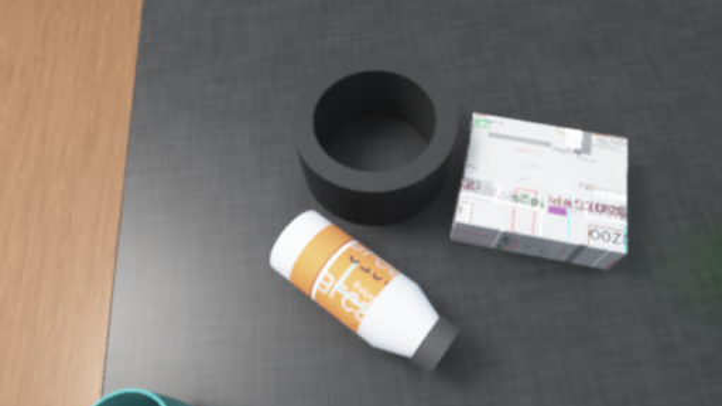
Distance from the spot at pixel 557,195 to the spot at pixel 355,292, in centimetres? 14
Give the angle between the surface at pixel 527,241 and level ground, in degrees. 88
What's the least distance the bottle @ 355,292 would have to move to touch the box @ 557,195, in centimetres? 4
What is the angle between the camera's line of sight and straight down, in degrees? 27
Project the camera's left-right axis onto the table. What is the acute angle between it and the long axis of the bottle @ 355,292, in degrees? 39
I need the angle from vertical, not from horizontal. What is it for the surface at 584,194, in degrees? 90
